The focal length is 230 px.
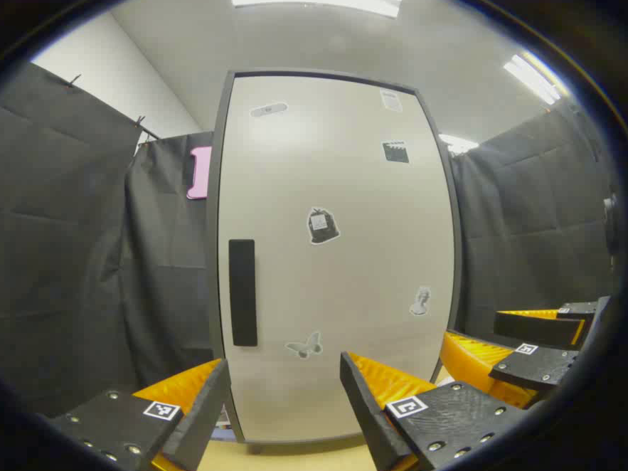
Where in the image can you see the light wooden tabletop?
(284,467)

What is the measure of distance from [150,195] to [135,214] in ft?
0.428

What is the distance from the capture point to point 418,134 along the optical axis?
1.095 feet

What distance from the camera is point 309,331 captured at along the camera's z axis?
268 millimetres

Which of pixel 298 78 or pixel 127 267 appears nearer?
pixel 298 78

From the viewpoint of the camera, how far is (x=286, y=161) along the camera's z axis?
0.285 m

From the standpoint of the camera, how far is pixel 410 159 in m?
0.322

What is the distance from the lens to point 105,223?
672mm

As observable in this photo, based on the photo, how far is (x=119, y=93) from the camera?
0.909 meters

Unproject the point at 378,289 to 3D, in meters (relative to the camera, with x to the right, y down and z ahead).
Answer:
(0.088, 0.080, 0.290)

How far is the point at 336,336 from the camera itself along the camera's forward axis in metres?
0.274

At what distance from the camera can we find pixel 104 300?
1.917 ft

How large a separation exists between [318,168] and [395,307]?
23.9 cm

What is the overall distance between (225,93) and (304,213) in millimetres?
265

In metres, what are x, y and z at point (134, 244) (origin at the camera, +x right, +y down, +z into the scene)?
(-0.780, 0.042, 0.772)

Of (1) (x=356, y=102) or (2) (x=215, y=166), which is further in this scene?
(1) (x=356, y=102)

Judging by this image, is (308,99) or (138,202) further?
(138,202)

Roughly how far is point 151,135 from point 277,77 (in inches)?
49.83
